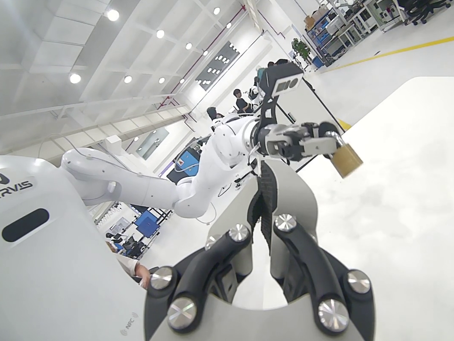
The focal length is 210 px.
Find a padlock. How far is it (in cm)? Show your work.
Position in the image: (344, 158)
Endpoints: (337, 149), (353, 171)
Size in pixels = √((353 - 337)² + (171 - 149)²) = 27 px
True size ≈ 3.5 cm
Distance = focal length × true size / size in pixels = 210 × 3.5 / 27 = 27.2 cm
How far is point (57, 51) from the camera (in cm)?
271.5
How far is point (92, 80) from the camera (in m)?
3.582
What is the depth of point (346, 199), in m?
0.427
